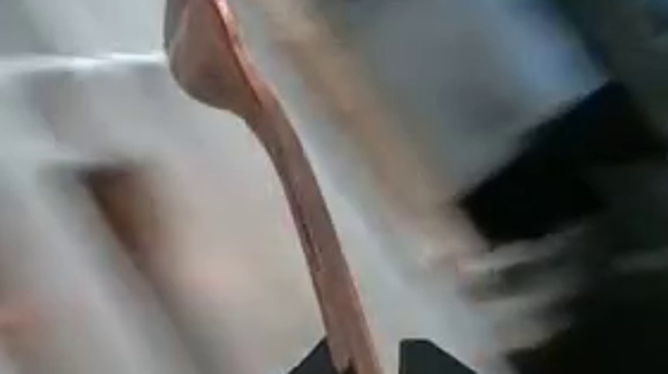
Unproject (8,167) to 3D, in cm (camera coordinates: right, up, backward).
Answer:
(-11.4, 0.7, -26.8)

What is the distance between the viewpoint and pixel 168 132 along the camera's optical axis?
0.340 m

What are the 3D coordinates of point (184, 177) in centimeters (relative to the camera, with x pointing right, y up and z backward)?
(-6.4, 0.4, -33.2)

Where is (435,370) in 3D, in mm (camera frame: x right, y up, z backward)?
(12, -22, -92)

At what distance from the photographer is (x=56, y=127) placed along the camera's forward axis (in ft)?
0.943

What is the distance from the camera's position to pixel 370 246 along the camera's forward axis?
1.350ft

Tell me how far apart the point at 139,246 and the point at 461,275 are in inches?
10.90

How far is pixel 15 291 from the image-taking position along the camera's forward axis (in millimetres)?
265

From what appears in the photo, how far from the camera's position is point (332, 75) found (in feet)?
1.986

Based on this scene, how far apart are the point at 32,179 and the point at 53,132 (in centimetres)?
2.4

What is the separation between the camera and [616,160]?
0.978 m

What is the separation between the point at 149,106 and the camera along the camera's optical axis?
0.336 metres

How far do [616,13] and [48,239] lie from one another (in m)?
0.863

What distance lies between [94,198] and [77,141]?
0.078ft

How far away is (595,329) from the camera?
1.373 ft

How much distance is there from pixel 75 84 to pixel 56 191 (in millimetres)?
48

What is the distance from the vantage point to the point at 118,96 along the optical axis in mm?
319
